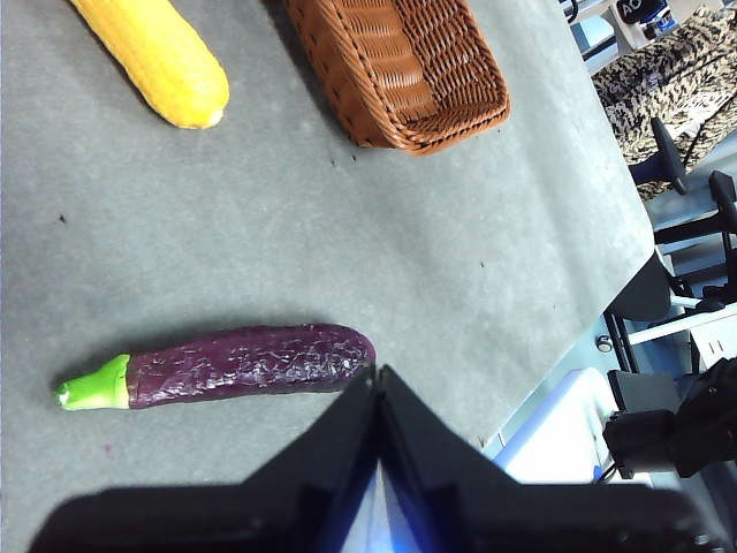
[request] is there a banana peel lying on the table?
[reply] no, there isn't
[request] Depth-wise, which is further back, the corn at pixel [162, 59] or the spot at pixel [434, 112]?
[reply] The spot at pixel [434, 112] sits farther back.
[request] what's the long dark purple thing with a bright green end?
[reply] an eggplant
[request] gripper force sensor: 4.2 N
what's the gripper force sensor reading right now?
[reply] the gripper force sensor reads 4.2 N.
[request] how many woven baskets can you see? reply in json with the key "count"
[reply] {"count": 1}
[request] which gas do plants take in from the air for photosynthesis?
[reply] carbon dioxide
